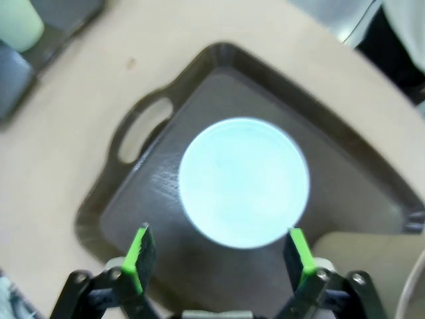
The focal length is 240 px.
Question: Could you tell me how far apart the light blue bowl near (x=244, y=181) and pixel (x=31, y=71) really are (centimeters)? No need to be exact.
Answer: 33 cm

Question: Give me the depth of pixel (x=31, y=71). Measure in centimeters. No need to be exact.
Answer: 26 cm

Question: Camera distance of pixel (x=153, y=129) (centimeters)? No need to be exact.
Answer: 25 cm

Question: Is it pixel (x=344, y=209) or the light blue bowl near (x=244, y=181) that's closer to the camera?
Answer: the light blue bowl near (x=244, y=181)

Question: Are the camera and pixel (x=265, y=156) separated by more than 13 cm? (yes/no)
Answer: yes

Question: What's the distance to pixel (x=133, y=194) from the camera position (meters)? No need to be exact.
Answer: 0.24 m

